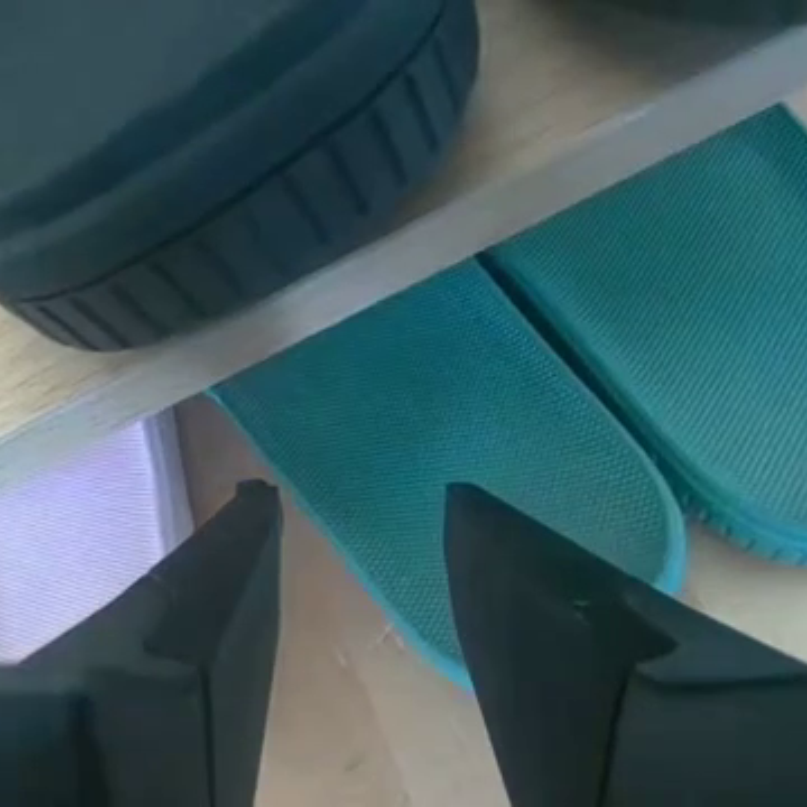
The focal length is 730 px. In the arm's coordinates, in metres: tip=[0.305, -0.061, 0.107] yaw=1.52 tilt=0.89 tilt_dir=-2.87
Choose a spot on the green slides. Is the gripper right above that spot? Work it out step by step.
Green slides: pixel (642, 427)
Where the gripper would land: (481, 632)
Error right in the picture ≈ 0.048 m
Error up in the picture ≈ 0.052 m
Picture right, in the arm's axes = (cos(yaw), sin(yaw)) = (cos(1.52), sin(1.52)) = (0.051, 0.999)
Picture up, in the arm's axes = (-sin(yaw), cos(yaw)) = (-0.999, 0.051)
Move = error right · picture right + error up · picture up = 0.048 · (0.051, 0.999) + 0.052 · (-0.999, 0.051) = (-0.049, 0.051) m
Goal = tip + move = (0.305, -0.061) + (-0.049, 0.051) = (0.256, -0.010) m
Length of the move = √((-0.049)² + 0.051²) = 0.071 m
Lined up (within 0.02 m)? 0.071 ≥ 0.02, so no
